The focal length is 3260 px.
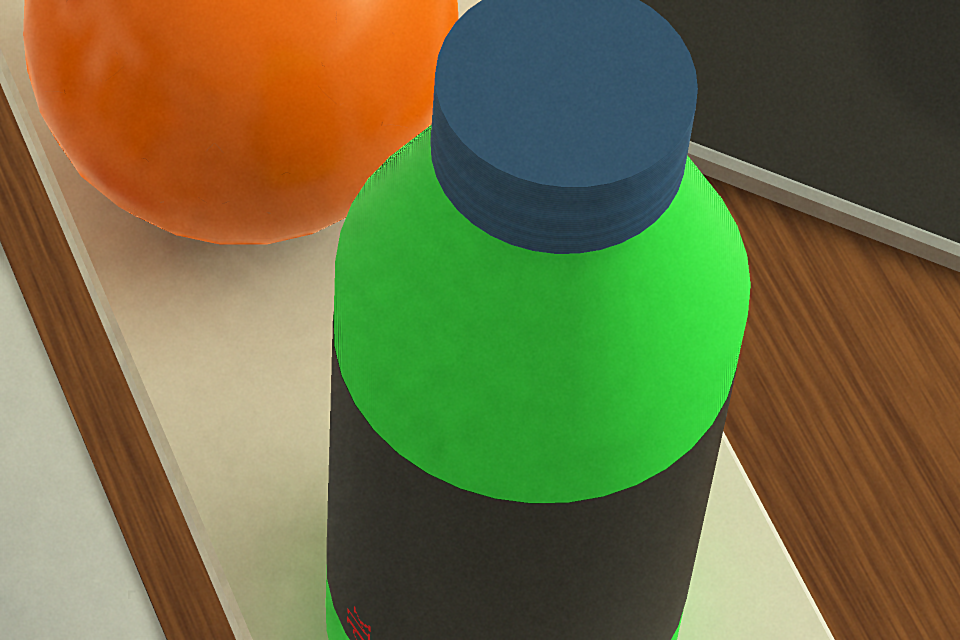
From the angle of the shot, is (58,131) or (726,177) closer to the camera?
(58,131)

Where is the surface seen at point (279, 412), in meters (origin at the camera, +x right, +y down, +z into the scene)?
(-0.030, 0.014, 0.493)

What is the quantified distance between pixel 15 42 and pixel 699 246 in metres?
0.177

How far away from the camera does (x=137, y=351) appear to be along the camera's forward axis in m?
0.498

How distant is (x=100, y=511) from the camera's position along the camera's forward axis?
0.632 m

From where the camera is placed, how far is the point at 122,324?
50.0 cm

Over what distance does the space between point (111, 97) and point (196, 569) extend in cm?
17.4

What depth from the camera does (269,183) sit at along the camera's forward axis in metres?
0.473

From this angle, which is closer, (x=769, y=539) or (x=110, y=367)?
(x=769, y=539)

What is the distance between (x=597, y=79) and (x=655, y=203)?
1.6 cm

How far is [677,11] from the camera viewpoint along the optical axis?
0.697 meters

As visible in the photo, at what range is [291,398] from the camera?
49.4 cm

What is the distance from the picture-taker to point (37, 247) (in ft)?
2.178

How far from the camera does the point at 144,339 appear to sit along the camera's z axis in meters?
0.499

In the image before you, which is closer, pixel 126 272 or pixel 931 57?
pixel 126 272

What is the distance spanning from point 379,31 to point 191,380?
0.064m

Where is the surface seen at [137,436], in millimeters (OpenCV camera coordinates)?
(-67, 23, 640)

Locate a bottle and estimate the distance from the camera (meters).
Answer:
[533, 342], 0.382 meters
